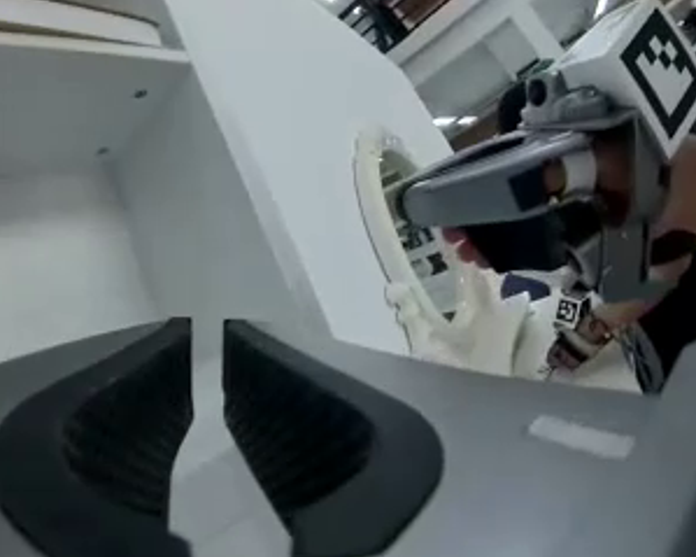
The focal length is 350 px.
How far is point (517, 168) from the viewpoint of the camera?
18.8cm

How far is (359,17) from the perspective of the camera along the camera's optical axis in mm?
3333

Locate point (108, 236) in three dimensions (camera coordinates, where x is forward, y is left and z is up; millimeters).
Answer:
(390, 307, 39)

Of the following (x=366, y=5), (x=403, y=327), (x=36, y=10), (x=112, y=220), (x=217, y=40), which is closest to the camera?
(x=36, y=10)

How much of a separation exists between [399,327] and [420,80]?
131.24 inches

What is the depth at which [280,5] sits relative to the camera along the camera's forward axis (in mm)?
1077

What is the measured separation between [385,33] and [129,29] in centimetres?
383.5

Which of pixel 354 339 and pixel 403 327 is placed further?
pixel 403 327

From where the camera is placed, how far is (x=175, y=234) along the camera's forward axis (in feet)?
1.190

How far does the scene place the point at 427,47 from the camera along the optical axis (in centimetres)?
321.8

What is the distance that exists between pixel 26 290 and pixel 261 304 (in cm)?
27.5

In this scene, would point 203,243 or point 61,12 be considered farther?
point 203,243

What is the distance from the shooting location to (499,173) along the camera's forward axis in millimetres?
190

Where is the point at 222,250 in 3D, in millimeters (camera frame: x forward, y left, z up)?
(329, 118, 23)

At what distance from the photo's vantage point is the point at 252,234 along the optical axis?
0.990 ft

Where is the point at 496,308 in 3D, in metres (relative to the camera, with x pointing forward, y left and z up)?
(1.266, -0.492, -0.113)

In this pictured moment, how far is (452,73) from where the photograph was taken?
12.579 ft

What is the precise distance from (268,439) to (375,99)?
154.9 cm

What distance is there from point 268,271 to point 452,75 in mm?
4511

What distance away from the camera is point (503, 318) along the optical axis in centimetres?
125.8

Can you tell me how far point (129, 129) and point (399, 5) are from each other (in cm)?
404.3

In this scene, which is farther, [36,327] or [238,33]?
[238,33]

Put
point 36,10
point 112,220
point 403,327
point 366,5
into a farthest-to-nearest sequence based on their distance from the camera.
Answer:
point 366,5, point 403,327, point 112,220, point 36,10
